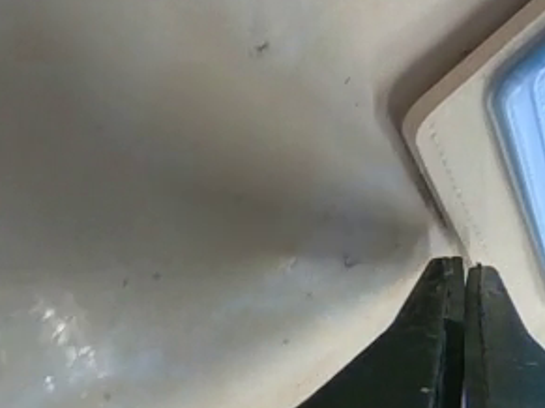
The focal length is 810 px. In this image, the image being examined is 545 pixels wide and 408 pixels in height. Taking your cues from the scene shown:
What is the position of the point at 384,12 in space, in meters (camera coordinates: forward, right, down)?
(0.106, 0.015, -0.026)

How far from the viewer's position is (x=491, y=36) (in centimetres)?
12.0

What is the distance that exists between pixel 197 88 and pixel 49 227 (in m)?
0.02

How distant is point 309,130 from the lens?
114mm

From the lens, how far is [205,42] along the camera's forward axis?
96mm

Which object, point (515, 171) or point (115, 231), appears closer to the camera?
point (115, 231)

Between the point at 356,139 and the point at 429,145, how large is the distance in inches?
0.51

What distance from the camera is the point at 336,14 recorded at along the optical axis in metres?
0.10

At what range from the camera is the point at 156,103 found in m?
0.10

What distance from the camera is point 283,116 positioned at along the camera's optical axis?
0.11 m

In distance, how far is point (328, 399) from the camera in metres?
0.09

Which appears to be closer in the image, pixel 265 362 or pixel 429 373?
pixel 429 373

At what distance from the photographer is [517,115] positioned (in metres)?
0.13

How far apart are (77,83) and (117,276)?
0.03 m

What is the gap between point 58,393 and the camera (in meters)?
0.12

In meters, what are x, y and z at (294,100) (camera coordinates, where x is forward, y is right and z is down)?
(0.109, 0.003, -0.014)

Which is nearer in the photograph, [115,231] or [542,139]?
[115,231]

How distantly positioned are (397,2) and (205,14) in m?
0.03

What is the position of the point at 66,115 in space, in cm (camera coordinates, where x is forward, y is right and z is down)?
(9.3, -2.1, -1.0)

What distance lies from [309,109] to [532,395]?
49 mm
